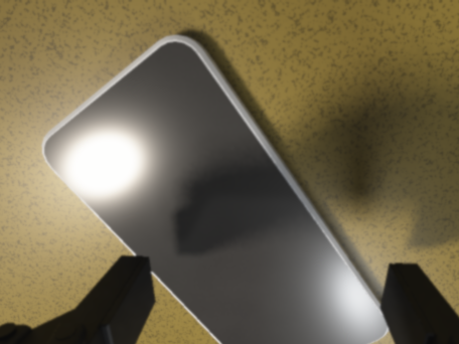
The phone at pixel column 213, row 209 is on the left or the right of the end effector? left
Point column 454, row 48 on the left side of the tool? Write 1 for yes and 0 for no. 0
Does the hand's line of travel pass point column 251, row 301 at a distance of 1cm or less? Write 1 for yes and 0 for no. 0
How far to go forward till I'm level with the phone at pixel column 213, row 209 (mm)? 21
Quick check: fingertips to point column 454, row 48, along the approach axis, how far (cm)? 2.9
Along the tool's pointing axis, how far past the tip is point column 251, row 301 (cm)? 2.0
